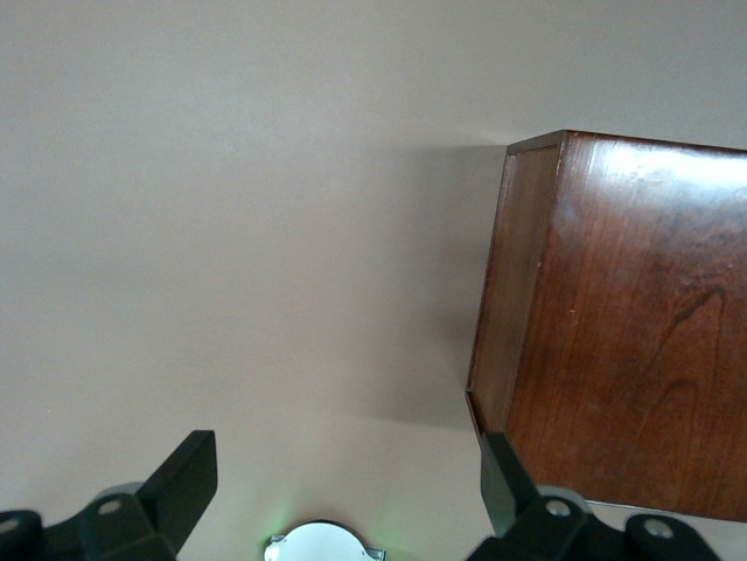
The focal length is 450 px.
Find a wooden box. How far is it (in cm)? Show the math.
Position in the image: (630, 329)
Endpoints: (601, 500), (643, 141)
Apparent span = √((643 − 601)² + (500 − 141)²) = 361 px
Physical span ≈ 33.9 cm
Depth = focal length × physical span ÷ apparent span = 450 × 33.9 ÷ 361 = 42.3 cm
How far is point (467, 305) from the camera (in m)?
0.62
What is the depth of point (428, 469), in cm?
68.6
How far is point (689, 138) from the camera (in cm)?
55.9
